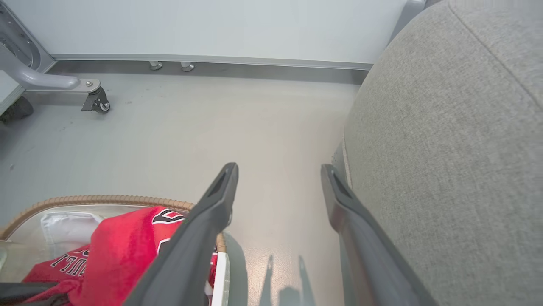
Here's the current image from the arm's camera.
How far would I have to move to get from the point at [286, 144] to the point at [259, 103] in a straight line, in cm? Roughly 15.2 centimeters.
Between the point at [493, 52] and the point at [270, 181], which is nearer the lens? The closer one is the point at [493, 52].
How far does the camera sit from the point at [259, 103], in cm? It's roughly 56.4 centimeters from the lens.
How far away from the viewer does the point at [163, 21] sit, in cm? Approximately 47.8 centimeters.
